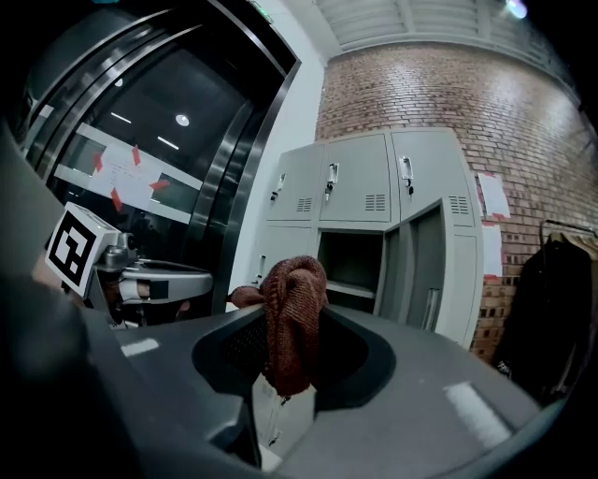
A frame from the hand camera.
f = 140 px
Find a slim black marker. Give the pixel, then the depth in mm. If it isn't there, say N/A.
N/A
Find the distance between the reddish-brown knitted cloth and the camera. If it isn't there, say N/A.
Around 77 mm.
